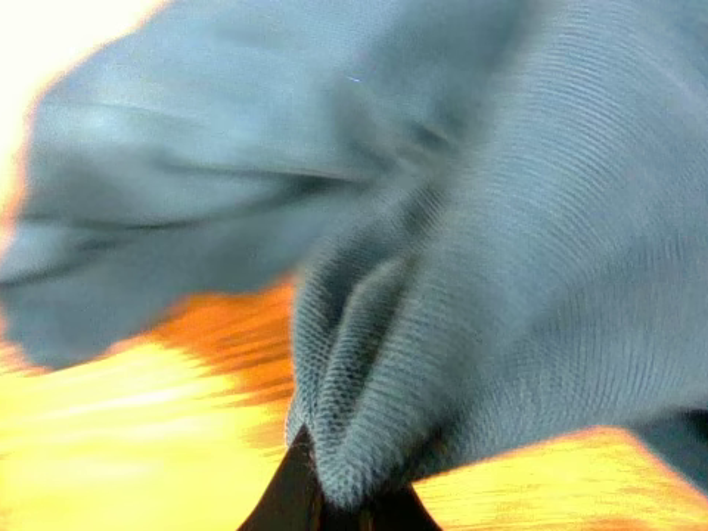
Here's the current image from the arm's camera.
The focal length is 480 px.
Q: Estimate, in the real 3D scene, the distance from the spot at (630, 437) to the spot at (142, 124). Reply in plain English.
A: Roughly 0.291 m.
Q: Estimate, in the real 3D scene, the distance from the spot at (688, 452) to the spot at (360, 425). Reply in plain English.
A: Roughly 0.160 m.
Q: Estimate, in the real 3D scene, the distance from the spot at (344, 52) to the spot at (373, 164). Reply in plain English.
A: Roughly 0.054 m.
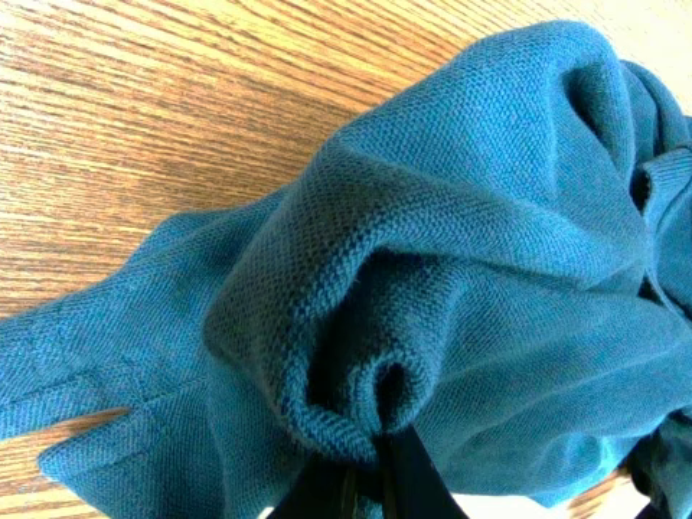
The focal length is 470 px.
Q: Estimate, in the real 3D scene, the distance from the spot at (457, 214) to the spot at (405, 326). Reply in plain English.
A: Roughly 0.024 m.
Q: Estimate, in the real 3D scene, the distance from the spot at (111, 486) to the spot at (629, 227). Reply in plain English.
A: Roughly 0.151 m.
Q: Estimate, in the real 3D scene, the distance from the spot at (623, 154) to the spot at (144, 485). Reply in plain English.
A: Roughly 0.156 m.
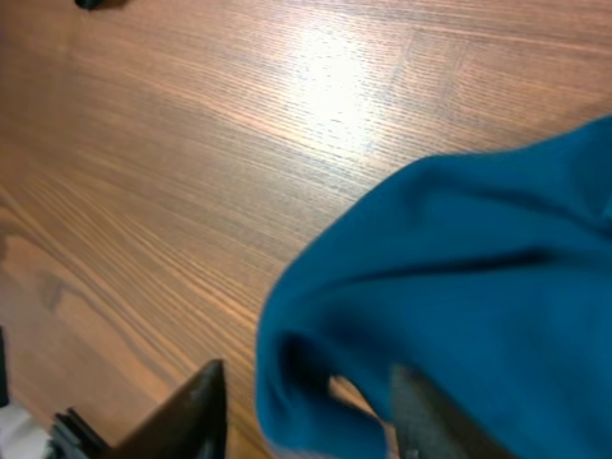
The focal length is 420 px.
Q: Estimate, in the real 3D scene, the distance from the spot at (109, 222) to the spot at (130, 59). Reply in plain English.
A: Roughly 0.161 m.
Q: Estimate, in the real 3D scene, the distance from the spot at (131, 28) to the spot at (321, 33). Reply in plain English.
A: Roughly 0.210 m.
Q: Estimate, in the real 3D scene, the distance from the spot at (355, 73) to the spot at (277, 157). Reply in plain English.
A: Roughly 0.085 m.
